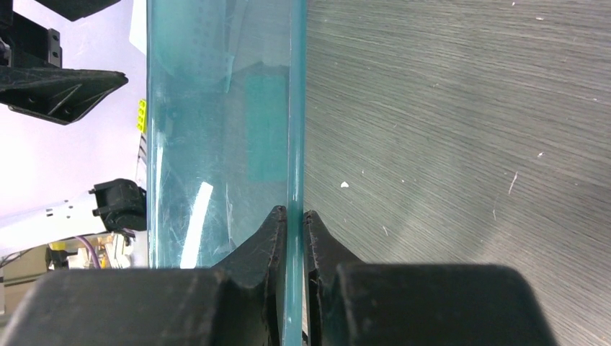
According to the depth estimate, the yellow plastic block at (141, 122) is 622 mm from the camera.
